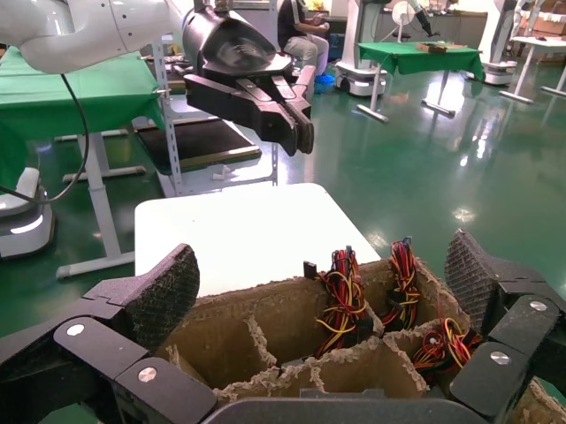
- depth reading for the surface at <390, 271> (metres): 0.5
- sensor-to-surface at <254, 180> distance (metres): 1.8
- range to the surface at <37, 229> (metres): 1.8
